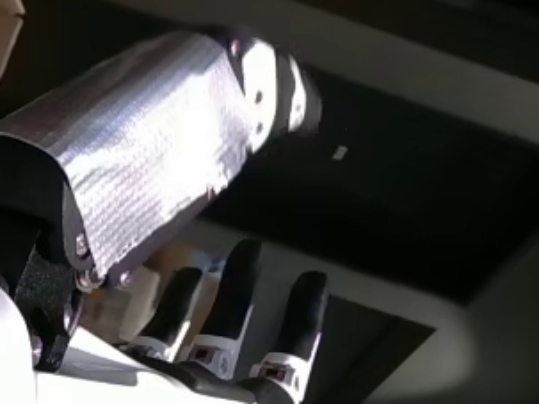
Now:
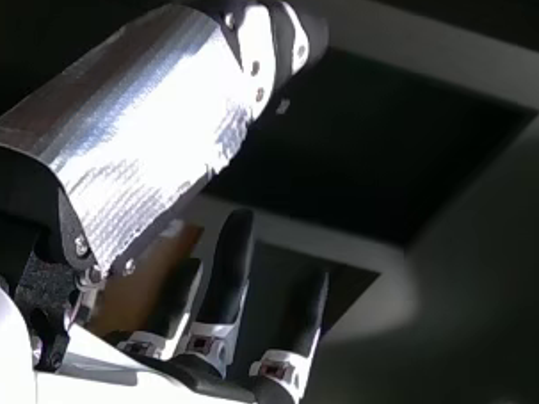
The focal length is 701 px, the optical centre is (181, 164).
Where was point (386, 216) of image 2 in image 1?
[444, 269]
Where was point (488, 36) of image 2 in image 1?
out of view
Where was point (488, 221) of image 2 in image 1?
out of view
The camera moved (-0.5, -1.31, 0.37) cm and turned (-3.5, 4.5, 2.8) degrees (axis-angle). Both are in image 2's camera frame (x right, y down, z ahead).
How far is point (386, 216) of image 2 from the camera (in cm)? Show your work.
Match in image 1: (444, 269)
Lens distortion: small
Without the rotation = (444, 269) rotated by (3.5, -4.5, -2.8) degrees = (385, 212)
Parallax in y = 212 - 216 = -4 px, too small to triangulate
Depth by eye ≈ 310.9 cm
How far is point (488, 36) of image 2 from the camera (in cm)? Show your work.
Match in image 1: out of view, so can't triangulate
Depth by eye ≈ 236.5 cm
